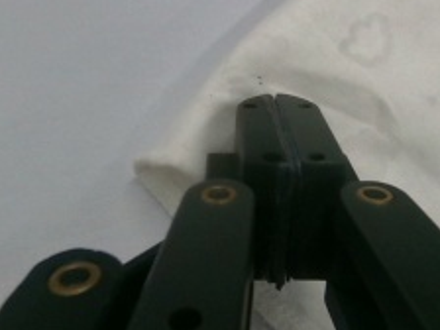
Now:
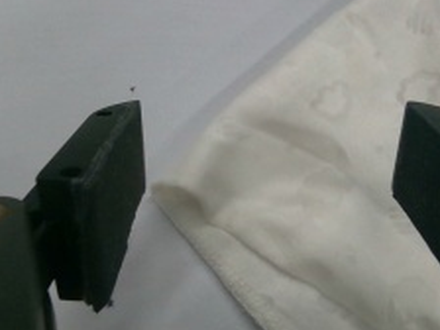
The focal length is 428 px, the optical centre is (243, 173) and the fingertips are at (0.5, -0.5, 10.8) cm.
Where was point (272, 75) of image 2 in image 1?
[288, 7]
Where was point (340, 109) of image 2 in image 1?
[378, 50]
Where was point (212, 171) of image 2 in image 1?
[214, 140]
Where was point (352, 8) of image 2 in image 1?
out of view
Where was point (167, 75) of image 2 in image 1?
[151, 18]
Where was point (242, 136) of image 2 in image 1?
[252, 92]
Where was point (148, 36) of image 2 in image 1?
out of view
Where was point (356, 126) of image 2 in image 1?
[400, 72]
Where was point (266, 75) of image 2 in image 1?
[281, 8]
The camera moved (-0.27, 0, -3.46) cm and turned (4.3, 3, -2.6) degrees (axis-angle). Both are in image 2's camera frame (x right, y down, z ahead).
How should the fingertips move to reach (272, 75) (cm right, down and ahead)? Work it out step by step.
Same point in image 1: (288, 7)
Lens distortion: small
Corrected for the turn = (288, 7) rotated by (-4.3, -3, 2.6) degrees = (271, 45)
Disparity in y = 45 - 75 = -30 px
Pixels from centre = 45 - 173 = -128 px
Depth = (focal length * move down - pixels from centre * move ahead) / disparity = (428 * 0 - (-128) * (-3.46)) / (-30) = (0 - 442.88) / (-30) = -442.88 / (-30) = 14.8 cm
Right of the camera = (x - centre x) * depth / focal length = (272 - 243) * 14.8 / 428 = 1.0 cm
Down from the camera = (y - centre y) * depth / focal length = (75 - 173) * 14.8 / 428 = -3.4 cm
From the fingertips = (right, down, depth) - fingertips = (1.0, -3.4, 14.8) - (0.5, -0.5, 10.8) = (0.5, -2.9, 4.0) cm
If I closed now, would that point be between the fingertips? no
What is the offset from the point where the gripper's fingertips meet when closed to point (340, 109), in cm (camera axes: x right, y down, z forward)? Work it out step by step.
Same point in image 1: (378, 50)
Lens distortion: small
Corrected for the turn = (378, 50) rotated by (-4.3, -3, 2.6) degrees = (356, 91)
Disparity in y = 91 - 109 = -18 px
Pixels from centre = 91 - 173 = -82 px
Depth = (focal length * move down - pixels from centre * move ahead) / disparity = (428 * 0 - (-82) * (-3.46)) / (-18) = (0 - 283.72) / (-18) = -283.72 / (-18) = 15.8 cm
Right of the camera = (x - centre x) * depth / focal length = (340 - 243) * 15.8 / 428 = 3.6 cm
Down from the camera = (y - centre y) * depth / focal length = (109 - 173) * 15.8 / 428 = -2.4 cm
From the fingertips = (right, down, depth) - fingertips = (3.6, -2.4, 15.8) - (0.5, -0.5, 10.8) = (3.1, -1.9, 5.0) cm
If I closed now, would that point be between the fingertips? no
